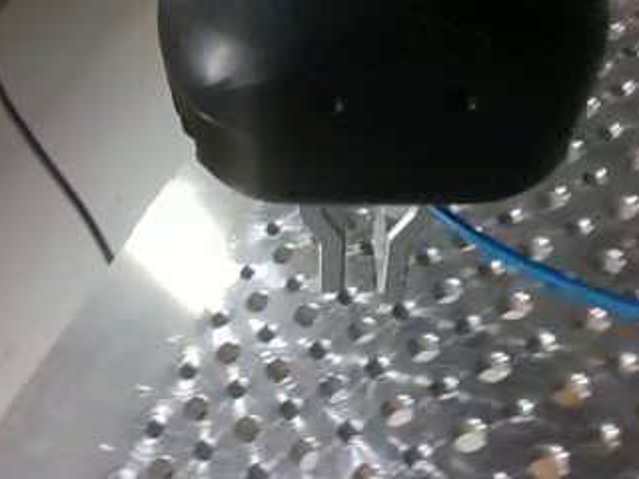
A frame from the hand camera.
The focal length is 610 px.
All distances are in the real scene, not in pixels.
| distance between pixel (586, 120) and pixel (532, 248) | 54 mm |
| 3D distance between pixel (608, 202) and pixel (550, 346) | 52 mm |
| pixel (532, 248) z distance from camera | 186 mm |
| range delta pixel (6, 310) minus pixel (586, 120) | 1082 mm |
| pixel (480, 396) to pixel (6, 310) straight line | 1336 mm |
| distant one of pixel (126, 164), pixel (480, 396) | pixel (126, 164) |
